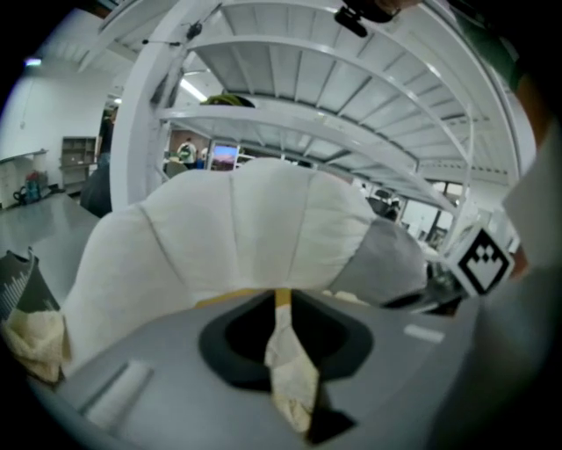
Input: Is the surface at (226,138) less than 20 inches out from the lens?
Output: Nope.
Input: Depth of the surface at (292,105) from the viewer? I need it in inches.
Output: About 34.1 inches.
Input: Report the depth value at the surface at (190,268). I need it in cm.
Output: 26.5 centimetres or so.
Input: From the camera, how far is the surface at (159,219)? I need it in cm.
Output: I'd say 24.1 centimetres.
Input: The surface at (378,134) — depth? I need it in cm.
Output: It's about 86.9 centimetres away.
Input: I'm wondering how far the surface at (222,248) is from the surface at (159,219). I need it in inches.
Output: roughly 6.7 inches
